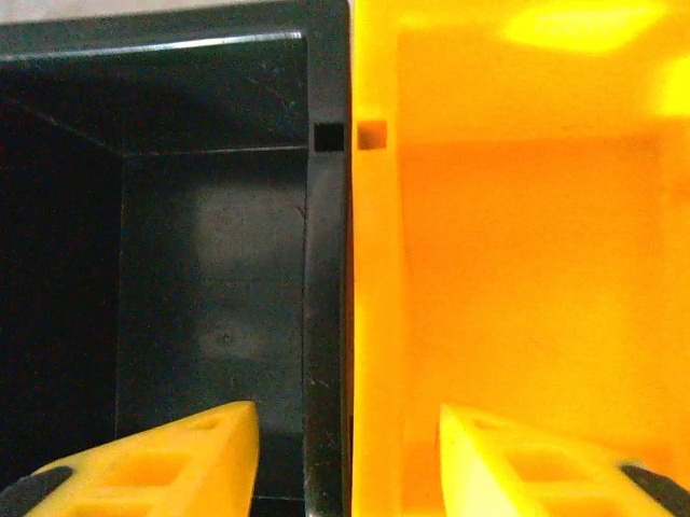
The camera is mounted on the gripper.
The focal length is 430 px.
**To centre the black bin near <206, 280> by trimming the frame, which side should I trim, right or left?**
right

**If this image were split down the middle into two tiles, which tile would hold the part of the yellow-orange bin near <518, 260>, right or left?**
right

